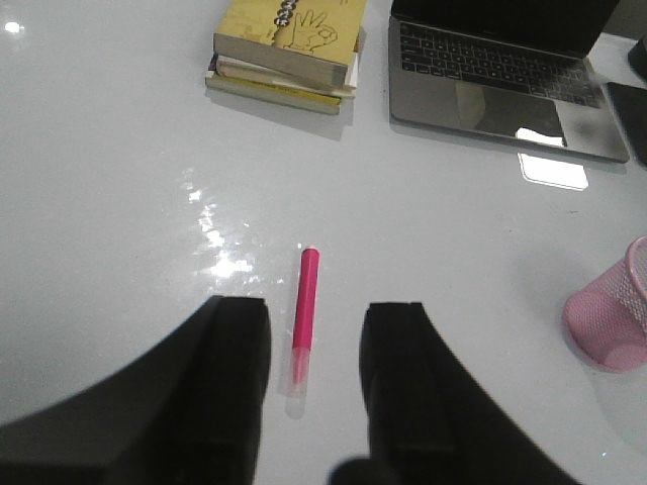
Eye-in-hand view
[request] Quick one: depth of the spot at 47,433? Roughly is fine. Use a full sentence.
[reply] From where the picture was taken, the spot at 47,433 is about 6 centimeters away.
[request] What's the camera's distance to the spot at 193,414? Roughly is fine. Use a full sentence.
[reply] The distance from the camera to the spot at 193,414 is 8 centimeters.
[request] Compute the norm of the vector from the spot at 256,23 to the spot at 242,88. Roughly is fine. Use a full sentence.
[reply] The distance of the spot at 256,23 from the spot at 242,88 is about 7 centimeters.
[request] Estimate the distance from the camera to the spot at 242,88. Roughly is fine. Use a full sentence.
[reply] The camera depth at the spot at 242,88 is 55 centimeters.
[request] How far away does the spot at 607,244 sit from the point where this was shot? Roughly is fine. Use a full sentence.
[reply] The range from the camera to the spot at 607,244 is 54 centimeters.
